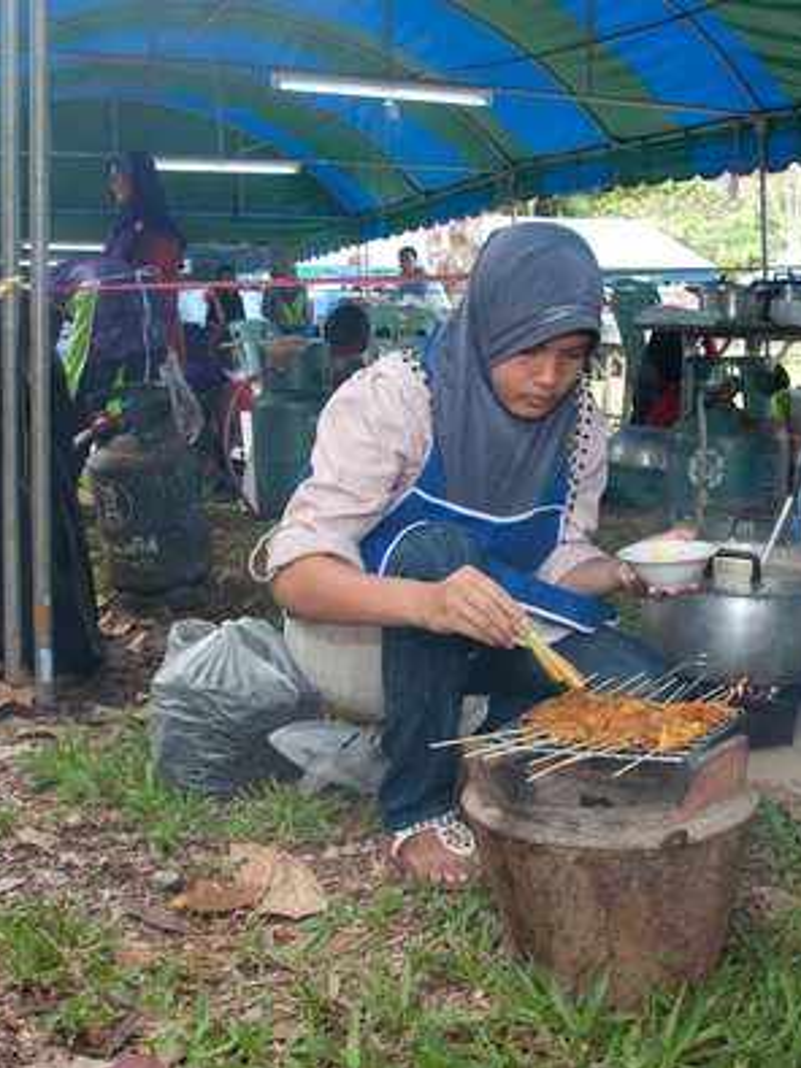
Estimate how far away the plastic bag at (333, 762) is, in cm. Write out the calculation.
Opposite edges: (268, 741), (381, 744)
Actual size ≈ 30.2 cm
Apparent size = √((381 - 268)² + (744 - 741)²) = 113 px
Focal length ≈ 1190 px
Distance = focal length · actual size / apparent size = 1190 · 30.2 / 113 = 318.0 cm
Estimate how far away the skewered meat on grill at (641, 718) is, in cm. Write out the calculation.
Opposite edges: (523, 715), (716, 728)
Actual size ≈ 35.5 cm
Apparent size = √((716 - 523)² + (728 - 715)²) = 193 px
Distance = focal length · actual size / apparent size = 1190 · 35.5 / 193 = 218.9 cm
